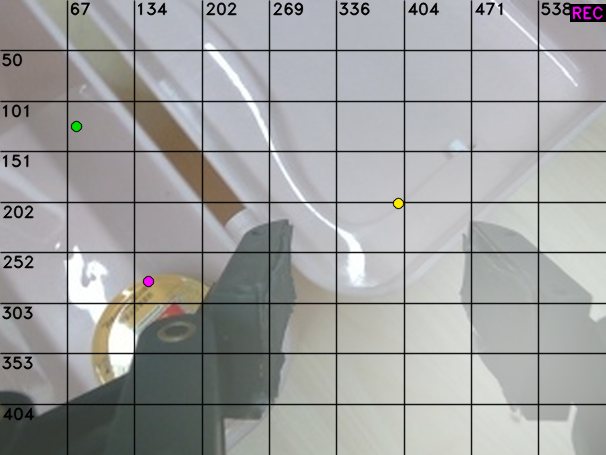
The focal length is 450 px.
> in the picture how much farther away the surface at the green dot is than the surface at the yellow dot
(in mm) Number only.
115
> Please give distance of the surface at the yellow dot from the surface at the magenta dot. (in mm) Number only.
135
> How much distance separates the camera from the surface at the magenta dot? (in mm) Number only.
227
